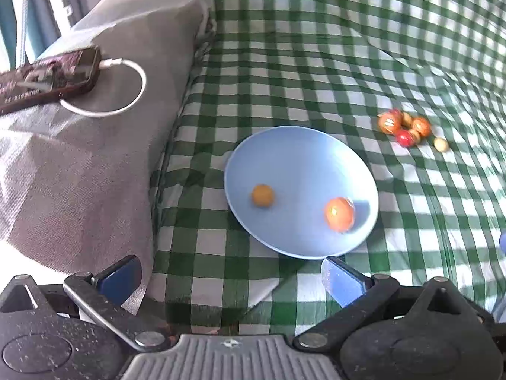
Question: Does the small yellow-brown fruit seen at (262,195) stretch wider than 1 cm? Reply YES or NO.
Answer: YES.

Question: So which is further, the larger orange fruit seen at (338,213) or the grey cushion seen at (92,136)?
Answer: larger orange fruit

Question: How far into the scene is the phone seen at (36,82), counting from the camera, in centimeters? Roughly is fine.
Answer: 21

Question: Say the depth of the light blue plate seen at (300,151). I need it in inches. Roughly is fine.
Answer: 15

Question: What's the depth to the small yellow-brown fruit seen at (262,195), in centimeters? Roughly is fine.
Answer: 32

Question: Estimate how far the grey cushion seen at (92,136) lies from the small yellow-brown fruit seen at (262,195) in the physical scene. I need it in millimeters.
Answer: 197

